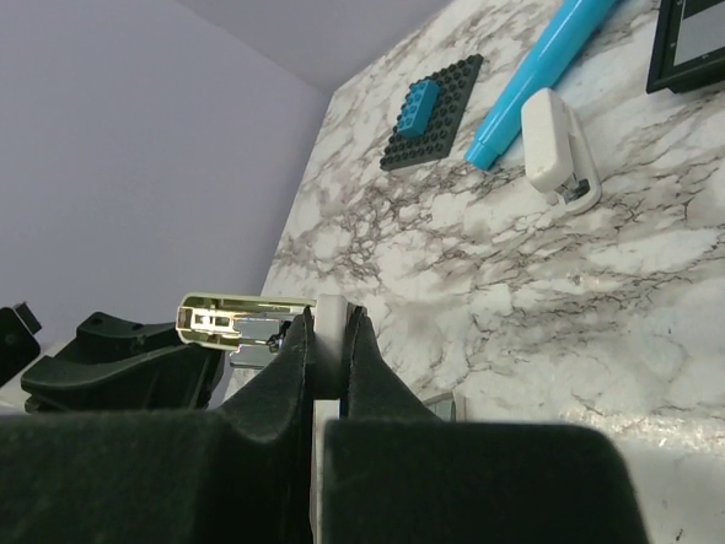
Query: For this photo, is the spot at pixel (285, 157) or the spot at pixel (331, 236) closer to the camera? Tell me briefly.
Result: The spot at pixel (331, 236), it seems.
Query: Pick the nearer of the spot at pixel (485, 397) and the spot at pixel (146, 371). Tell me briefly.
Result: The spot at pixel (146, 371) is nearer the lens.
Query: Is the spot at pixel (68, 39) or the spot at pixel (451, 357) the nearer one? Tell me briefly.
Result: Going with the spot at pixel (451, 357).
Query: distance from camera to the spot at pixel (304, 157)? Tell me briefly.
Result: Looks like 94.8 cm.
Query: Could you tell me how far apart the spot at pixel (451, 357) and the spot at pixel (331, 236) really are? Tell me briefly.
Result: It's about 34.0 cm.
